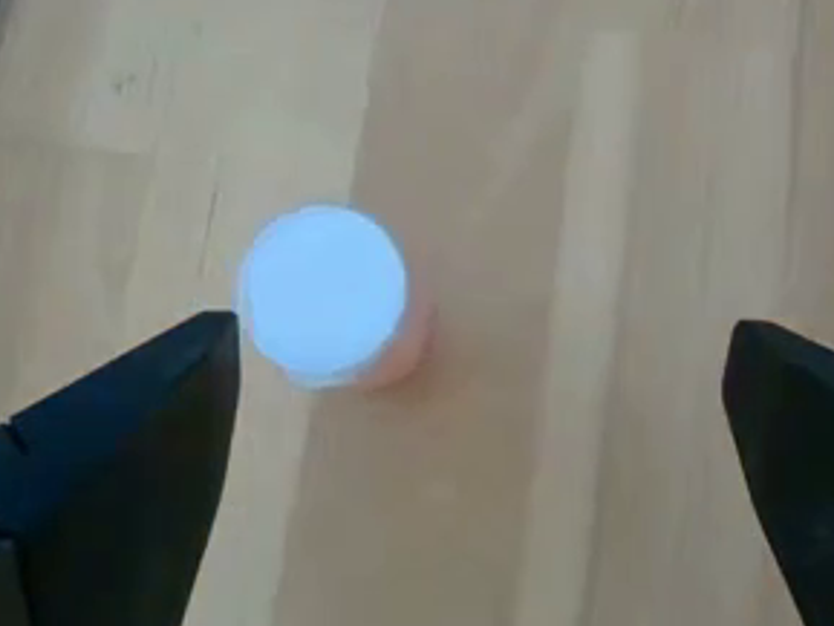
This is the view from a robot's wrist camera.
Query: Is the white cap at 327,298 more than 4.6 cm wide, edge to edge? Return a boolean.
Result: False
